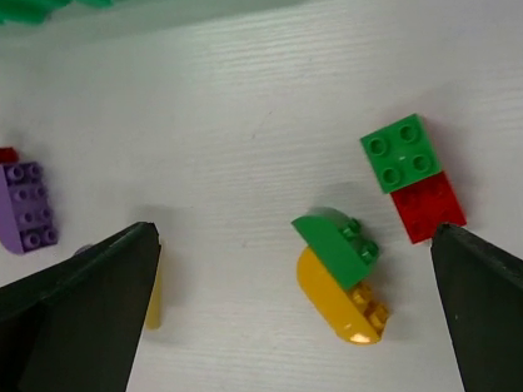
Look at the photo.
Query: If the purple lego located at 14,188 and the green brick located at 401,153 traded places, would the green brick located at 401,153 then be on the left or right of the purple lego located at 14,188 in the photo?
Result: left
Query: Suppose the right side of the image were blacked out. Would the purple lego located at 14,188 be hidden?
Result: no
